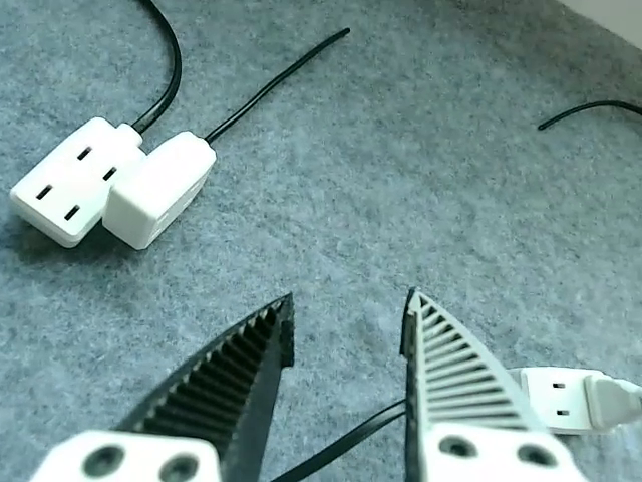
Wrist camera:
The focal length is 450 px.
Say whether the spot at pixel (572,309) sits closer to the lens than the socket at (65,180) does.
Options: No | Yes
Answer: No
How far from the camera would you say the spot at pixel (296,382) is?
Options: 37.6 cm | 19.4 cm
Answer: 19.4 cm
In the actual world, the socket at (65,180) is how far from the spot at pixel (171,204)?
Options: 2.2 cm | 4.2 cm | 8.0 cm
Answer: 4.2 cm
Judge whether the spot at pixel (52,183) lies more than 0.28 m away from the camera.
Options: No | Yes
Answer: No
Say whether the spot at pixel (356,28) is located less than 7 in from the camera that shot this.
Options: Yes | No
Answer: No
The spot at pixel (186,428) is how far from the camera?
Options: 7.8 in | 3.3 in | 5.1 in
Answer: 3.3 in
